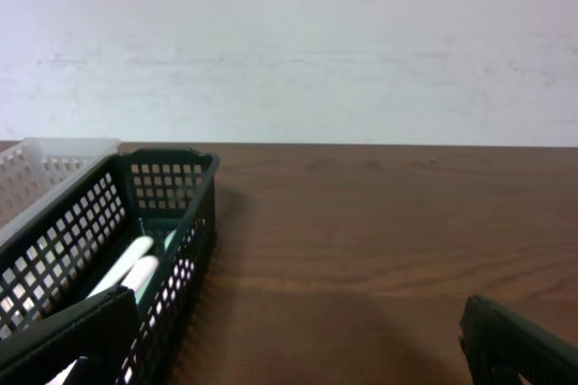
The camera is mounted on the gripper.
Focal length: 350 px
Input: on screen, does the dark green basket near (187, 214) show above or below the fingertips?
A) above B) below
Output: A
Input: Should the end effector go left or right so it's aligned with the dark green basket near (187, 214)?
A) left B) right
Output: A
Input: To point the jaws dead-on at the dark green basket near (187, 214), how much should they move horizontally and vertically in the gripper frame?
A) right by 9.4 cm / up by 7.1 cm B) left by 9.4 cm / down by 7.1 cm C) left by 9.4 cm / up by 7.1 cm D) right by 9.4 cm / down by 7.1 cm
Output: B
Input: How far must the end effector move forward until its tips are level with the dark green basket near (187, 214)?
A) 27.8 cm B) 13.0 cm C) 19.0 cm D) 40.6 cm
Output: C
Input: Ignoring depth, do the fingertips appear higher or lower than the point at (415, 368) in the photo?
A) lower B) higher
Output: B
